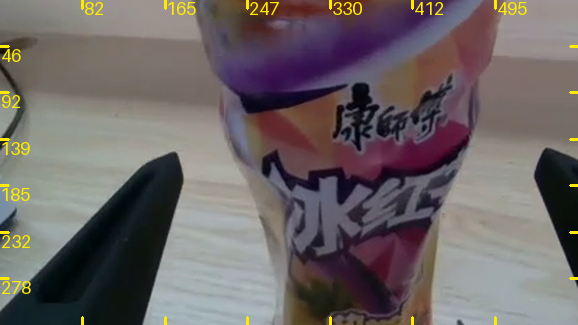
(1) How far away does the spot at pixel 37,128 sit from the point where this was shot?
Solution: I'd estimate 379 mm.
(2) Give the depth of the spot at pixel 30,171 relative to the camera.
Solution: 330 mm, roughly.
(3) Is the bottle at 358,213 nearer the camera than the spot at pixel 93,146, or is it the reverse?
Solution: Going with the bottle at 358,213.
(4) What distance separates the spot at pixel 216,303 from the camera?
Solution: 210 mm, roughly.
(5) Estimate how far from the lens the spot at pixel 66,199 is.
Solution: 296 mm or so.
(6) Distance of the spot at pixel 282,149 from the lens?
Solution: That's 86 mm.
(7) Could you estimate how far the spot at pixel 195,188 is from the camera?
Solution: The depth is 282 mm.
